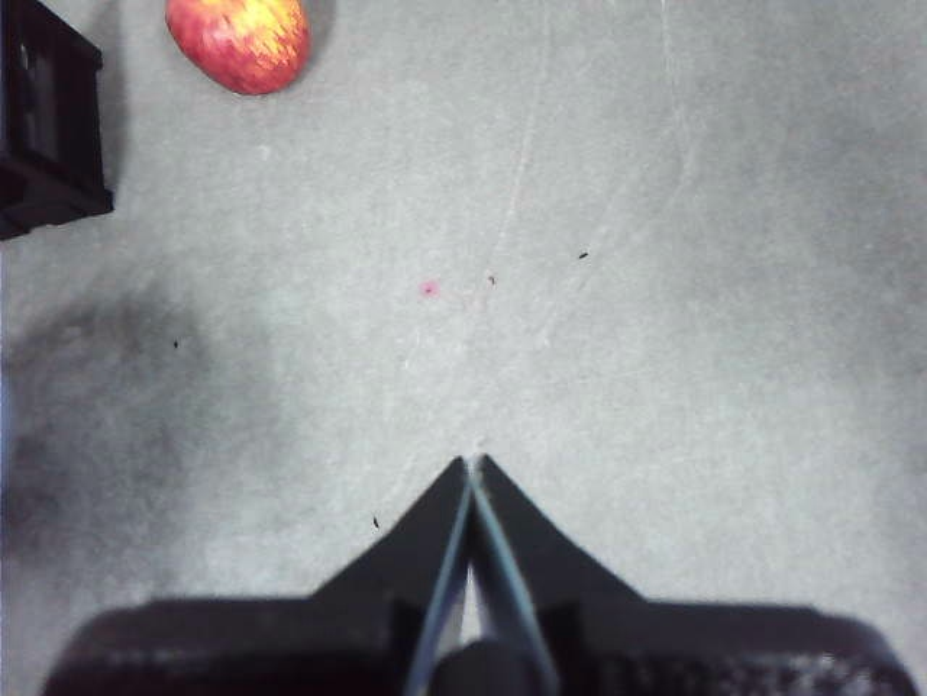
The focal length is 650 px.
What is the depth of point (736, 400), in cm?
33.4
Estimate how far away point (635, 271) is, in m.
0.354
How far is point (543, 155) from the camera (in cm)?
37.4
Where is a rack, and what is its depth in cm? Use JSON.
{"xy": [44, 131], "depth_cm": 37.4}
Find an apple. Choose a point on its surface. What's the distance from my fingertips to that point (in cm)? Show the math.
Where the fingertips would meet: at (474, 472), depth ≈ 13.4 cm
Apple: at (239, 41), depth ≈ 35.4 cm
Ahead = object depth − fingertip depth = 35.4 − 13.4 = 22.0 cm
Right of the fingertips ≈ -12.7 cm
Down from the fingertips ≈ -19.0 cm
Straight-line distance = √(ahead² + right² + down²) = √(22.0² + (-12.7)² + (-19.0)²) = 31.7 cm
